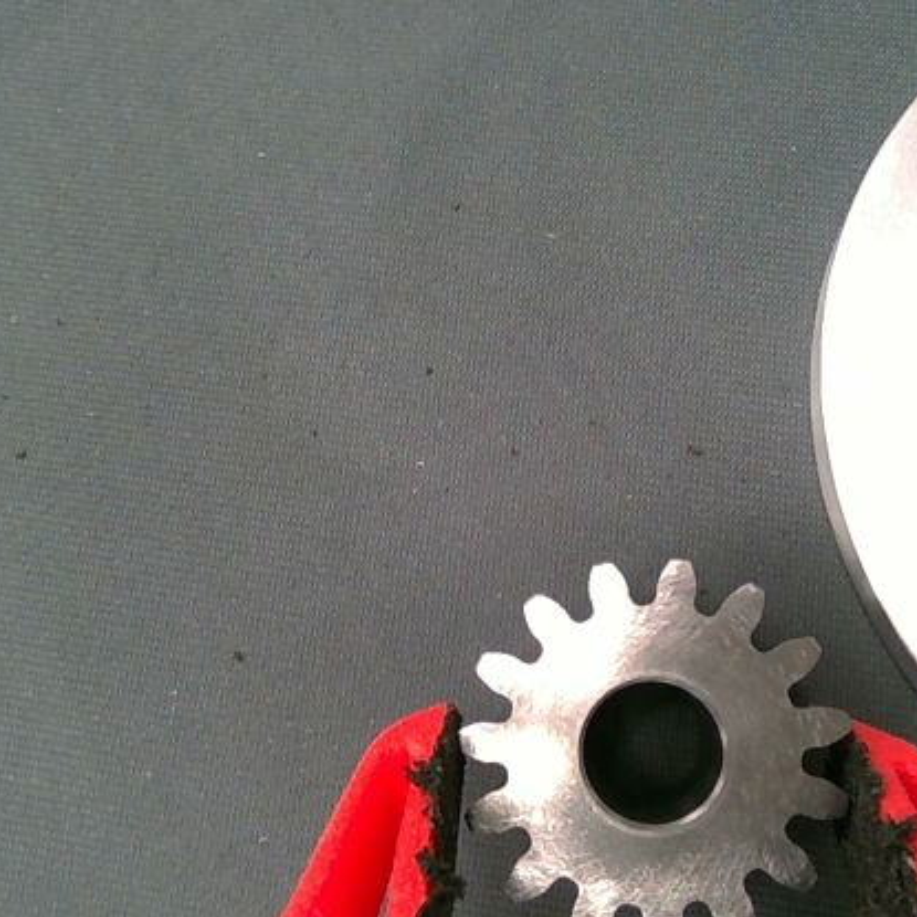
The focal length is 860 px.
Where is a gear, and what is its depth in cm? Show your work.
Pixel: (677, 862)
Endpoints: (482, 761), (800, 761)
Span in pixels = 800 − 482 = 318 px
Actual span ≈ 3.5 cm
Distance = focal length × actual span ÷ span in pixels = 860 × 3.5 ÷ 318 = 9.5 cm
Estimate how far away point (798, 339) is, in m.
0.123
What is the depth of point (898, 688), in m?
0.114
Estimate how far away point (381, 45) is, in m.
0.132
